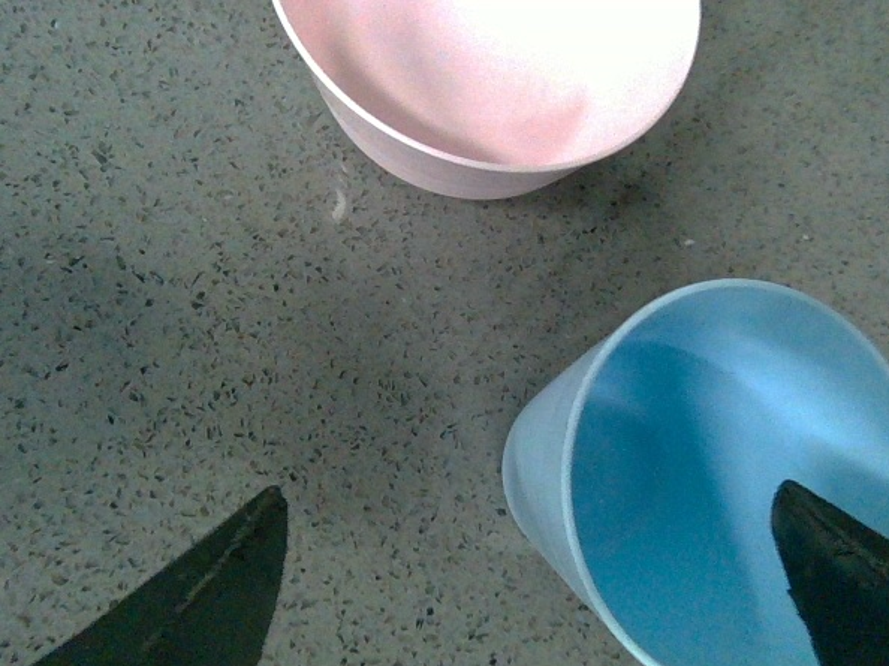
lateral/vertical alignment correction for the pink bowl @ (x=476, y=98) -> left: 0.9 centimeters / up: 4.8 centimeters
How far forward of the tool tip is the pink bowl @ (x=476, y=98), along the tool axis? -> 14.1 centimeters
